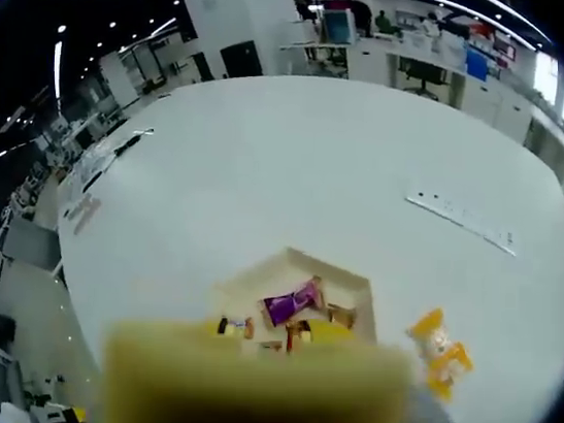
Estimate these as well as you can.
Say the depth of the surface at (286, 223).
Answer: It's roughly 13.6 inches from the lens.
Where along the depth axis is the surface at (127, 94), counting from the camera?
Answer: Around 158.5 inches.
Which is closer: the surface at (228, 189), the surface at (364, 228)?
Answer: The closer one is the surface at (364, 228).
